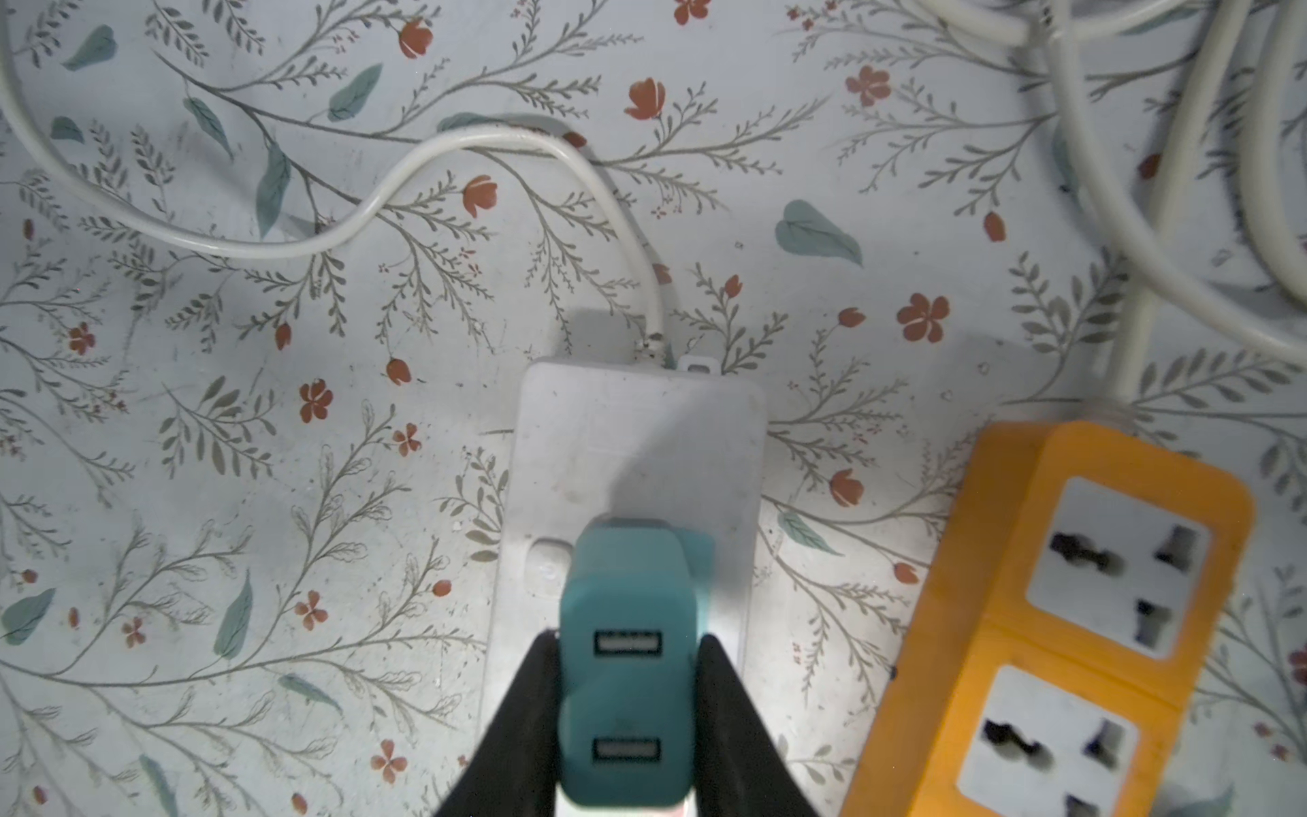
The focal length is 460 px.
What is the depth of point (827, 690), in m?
0.154
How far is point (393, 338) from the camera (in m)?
0.188
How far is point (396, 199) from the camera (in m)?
0.193
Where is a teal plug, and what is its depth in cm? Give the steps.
Location: (628, 617)
Endpoints: (561, 659), (694, 670)
Size in the image = sqrt((694 - 561)^2 + (670 - 659)^2) = 133 px
True size ≈ 2.4 cm
Distance = focal length * true size / size in the image = 460 * 2.4 / 133 = 8.3 cm
